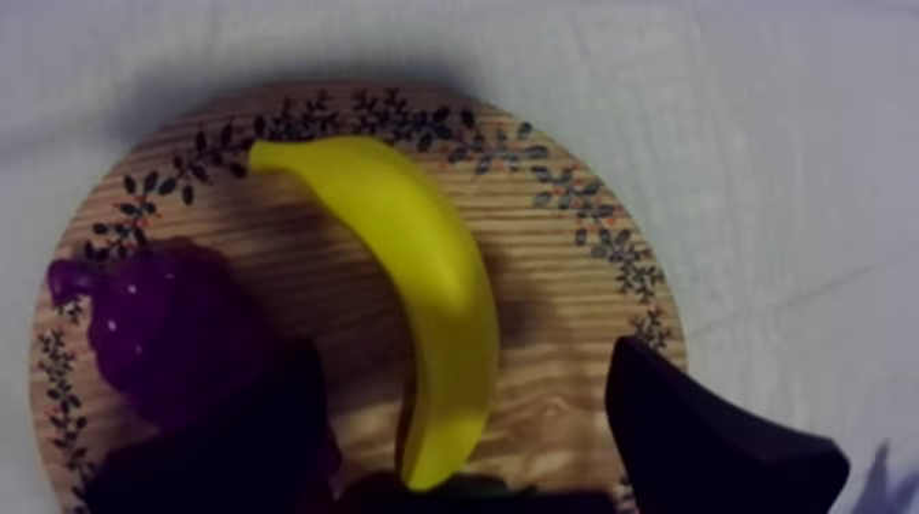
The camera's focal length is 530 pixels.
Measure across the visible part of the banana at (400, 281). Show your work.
Real size ≈ 13.0 cm
Edge pixels: (331, 139), (478, 441)
Apparent size = sqrt((478 - 331)^2 + (441 - 139)^2) = 336 px
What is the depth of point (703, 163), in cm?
25.4
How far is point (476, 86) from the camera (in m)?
0.23
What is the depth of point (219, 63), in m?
0.20
